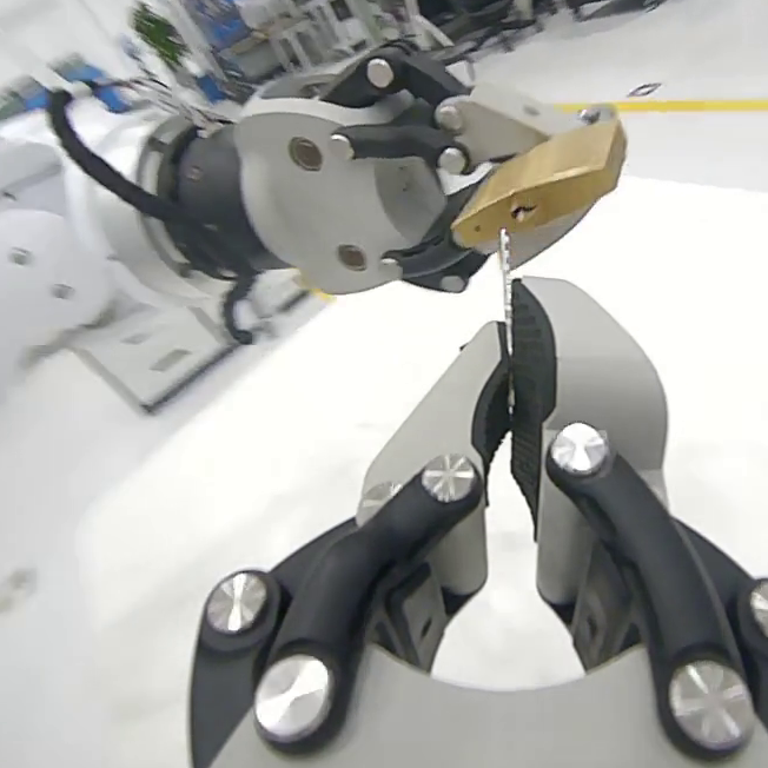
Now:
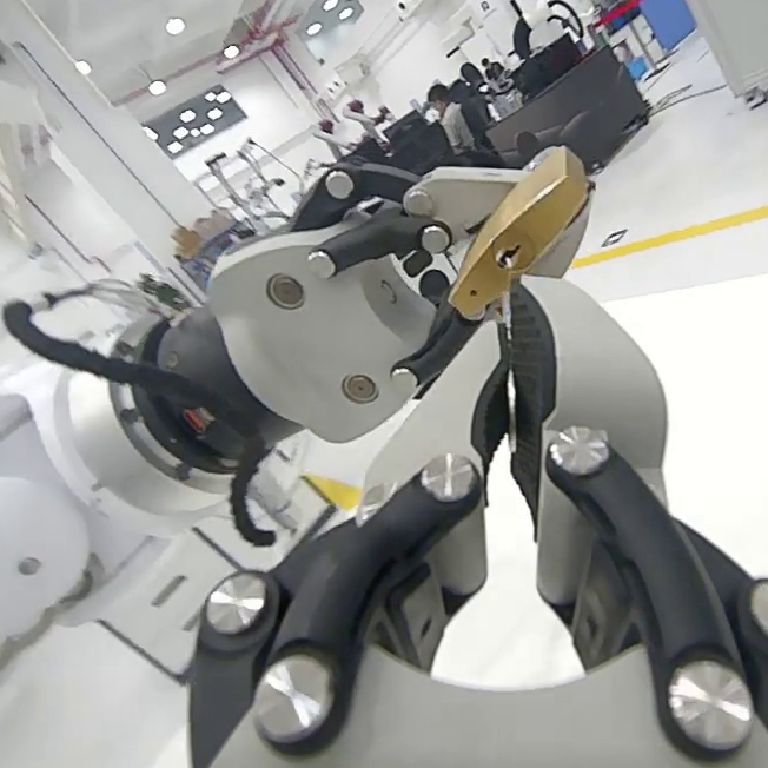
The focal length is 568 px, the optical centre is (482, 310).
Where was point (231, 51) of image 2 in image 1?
out of view
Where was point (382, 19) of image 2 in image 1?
out of view
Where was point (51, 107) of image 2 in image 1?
out of view
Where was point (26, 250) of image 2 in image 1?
out of view
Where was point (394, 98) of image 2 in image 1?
out of view
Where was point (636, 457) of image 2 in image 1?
on the gripper
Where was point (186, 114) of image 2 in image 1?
out of view
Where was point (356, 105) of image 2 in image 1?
out of view
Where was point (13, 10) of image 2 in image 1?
out of view
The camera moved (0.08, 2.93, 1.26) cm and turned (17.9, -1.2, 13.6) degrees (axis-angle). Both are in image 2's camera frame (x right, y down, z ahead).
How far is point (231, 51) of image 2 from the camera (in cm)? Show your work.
Match in image 1: out of view, so can't triangulate
Depth ≈ 667.9 cm
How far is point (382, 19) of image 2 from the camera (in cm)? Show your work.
Match in image 1: out of view, so can't triangulate
Depth ≈ 657.3 cm
